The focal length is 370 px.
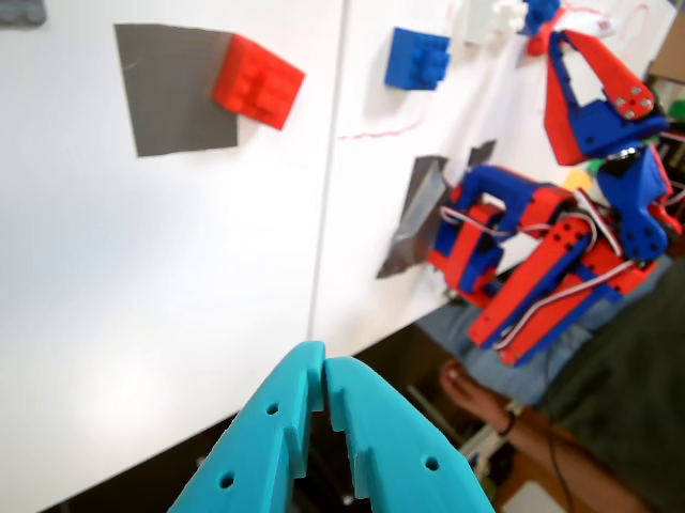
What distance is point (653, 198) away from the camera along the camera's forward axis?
236mm

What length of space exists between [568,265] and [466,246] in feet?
0.288

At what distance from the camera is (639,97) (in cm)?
22.3

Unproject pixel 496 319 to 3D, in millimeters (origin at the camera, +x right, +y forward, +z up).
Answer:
(131, 315, -54)

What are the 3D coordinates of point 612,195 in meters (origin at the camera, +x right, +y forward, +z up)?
(0.177, 0.244, 0.039)

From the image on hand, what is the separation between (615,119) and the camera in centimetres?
23.5

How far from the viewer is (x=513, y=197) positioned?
296mm

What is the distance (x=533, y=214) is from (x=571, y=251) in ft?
0.131

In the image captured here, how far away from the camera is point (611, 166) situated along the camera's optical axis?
24.8 cm

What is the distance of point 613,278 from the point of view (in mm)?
243

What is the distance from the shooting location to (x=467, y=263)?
1.122 ft

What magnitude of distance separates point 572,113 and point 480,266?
0.136 metres

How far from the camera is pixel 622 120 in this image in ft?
0.763

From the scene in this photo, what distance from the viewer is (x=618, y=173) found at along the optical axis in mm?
243

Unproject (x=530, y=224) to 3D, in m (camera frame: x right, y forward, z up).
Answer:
(0.143, 0.283, 0.022)
